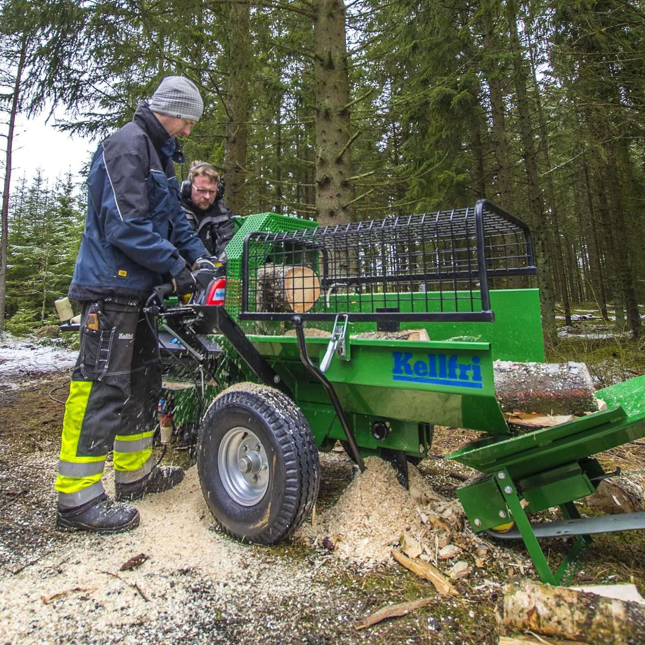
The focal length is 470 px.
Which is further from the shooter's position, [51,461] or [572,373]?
[51,461]

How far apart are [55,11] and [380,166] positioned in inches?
358

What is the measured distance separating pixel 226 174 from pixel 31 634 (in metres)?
7.11

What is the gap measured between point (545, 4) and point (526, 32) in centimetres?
151

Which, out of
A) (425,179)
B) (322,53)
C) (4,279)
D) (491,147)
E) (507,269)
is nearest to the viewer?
(507,269)

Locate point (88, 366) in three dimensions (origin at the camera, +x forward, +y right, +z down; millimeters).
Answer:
(2477, -1245, 235)

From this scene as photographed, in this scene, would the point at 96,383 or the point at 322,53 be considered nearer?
the point at 96,383

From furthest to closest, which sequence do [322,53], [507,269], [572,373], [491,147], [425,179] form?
[491,147]
[425,179]
[322,53]
[507,269]
[572,373]

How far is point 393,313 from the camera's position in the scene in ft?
7.06

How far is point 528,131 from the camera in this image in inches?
385

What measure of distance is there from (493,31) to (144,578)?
10275 mm

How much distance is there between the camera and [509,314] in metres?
2.83

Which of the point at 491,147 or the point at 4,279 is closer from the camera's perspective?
the point at 491,147

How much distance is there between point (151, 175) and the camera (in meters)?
2.68

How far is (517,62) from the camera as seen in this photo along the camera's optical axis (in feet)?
28.1

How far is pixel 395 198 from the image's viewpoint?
14.6m

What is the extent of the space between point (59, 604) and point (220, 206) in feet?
10.1

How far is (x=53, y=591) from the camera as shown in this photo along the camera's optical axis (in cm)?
191

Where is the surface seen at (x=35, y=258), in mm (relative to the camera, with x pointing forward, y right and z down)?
(20731, -12798, -2834)

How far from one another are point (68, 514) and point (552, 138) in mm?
11636

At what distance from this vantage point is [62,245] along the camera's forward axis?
20.7 meters

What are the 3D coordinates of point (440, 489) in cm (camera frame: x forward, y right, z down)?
(299, 76, 108)

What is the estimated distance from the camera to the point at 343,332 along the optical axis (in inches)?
88.9
